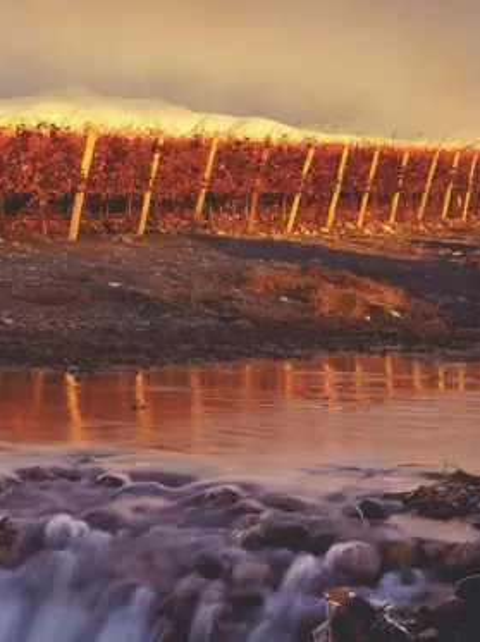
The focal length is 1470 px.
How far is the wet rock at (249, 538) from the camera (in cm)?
834.4
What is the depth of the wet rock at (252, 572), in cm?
792.2
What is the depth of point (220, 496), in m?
9.156
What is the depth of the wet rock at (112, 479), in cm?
977.3
